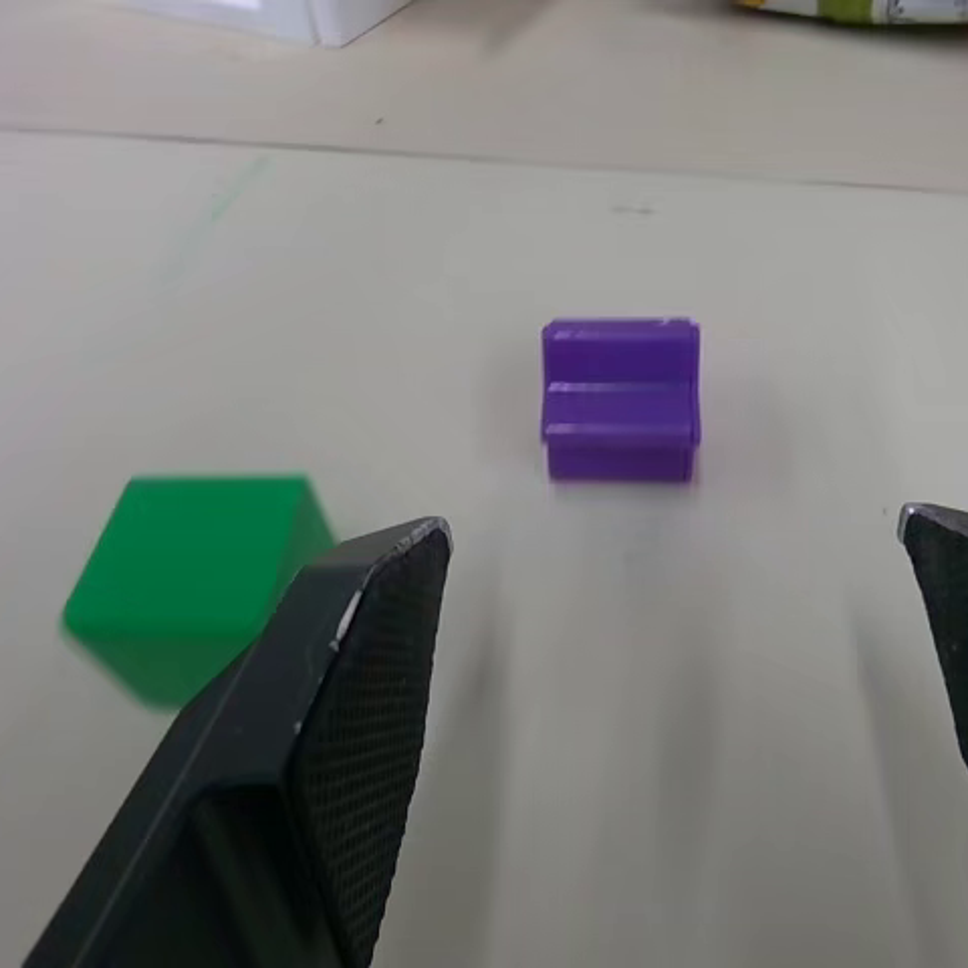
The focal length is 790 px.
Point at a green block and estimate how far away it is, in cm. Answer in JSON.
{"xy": [196, 573], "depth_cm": 10.7}
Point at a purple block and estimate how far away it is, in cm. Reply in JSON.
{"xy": [622, 398], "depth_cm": 15.1}
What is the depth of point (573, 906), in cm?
10.1
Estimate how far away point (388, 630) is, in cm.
7.8
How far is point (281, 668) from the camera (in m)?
0.064
